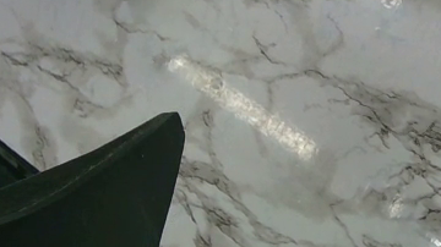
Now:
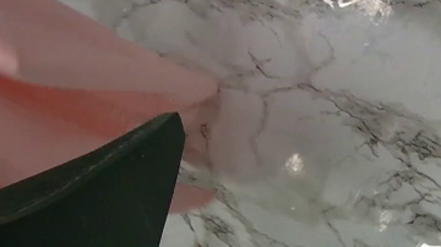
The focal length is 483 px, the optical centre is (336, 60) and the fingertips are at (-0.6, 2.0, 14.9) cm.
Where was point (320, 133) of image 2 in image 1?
[328, 122]
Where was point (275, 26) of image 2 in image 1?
[280, 8]
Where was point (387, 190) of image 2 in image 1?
[398, 183]
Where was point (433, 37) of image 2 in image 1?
out of view
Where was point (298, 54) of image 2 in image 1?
[305, 38]
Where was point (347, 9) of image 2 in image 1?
out of view
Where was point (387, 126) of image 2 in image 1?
[399, 116]
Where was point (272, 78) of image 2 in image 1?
[277, 64]
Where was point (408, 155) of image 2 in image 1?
[421, 147]
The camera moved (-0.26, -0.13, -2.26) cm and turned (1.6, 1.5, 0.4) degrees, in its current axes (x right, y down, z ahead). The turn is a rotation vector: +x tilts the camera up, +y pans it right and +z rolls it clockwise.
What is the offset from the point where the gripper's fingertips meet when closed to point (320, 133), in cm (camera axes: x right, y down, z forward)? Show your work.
Match in image 1: (328, 122)
Lens distortion: small
With the camera's turn undone = (328, 122) rotated by (-1.6, -1.5, -0.4) degrees = (316, 136)
Shift in x = 316 - 320 = -4 px, too small to triangulate
Depth ≈ 37.2 cm
Right of the camera = (x - centre x) × depth / focal length = (320 - 336) × 37.2 / 483 = -1.2 cm
Down from the camera = (y - centre y) × depth / focal length = (133 - 60) × 37.2 / 483 = 5.6 cm
From the fingertips = (right, down, depth) - fingertips = (-1.2, 5.6, 37.2) - (-0.6, 2.0, 14.9) = (-0.6, 3.6, 22.3) cm
Between the fingers? no
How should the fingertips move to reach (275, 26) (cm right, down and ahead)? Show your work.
Match in image 1: (280, 8)
Lens distortion: small
With the camera's turn undone = (280, 8) rotated by (-1.6, -1.5, -0.4) degrees = (267, 22)
Shift in x = 267 - 275 = -8 px, too small to triangulate
Depth ≈ 38.5 cm
Right of the camera = (x - centre x) × depth / focal length = (275 - 336) × 38.5 / 483 = -4.9 cm
Down from the camera = (y - centre y) × depth / focal length = (26 - 60) × 38.5 / 483 = -2.7 cm
From the fingertips = (right, down, depth) - fingertips = (-4.9, -2.7, 38.5) - (-0.6, 2.0, 14.9) = (-4.3, -4.7, 23.6) cm
Between the fingers? no
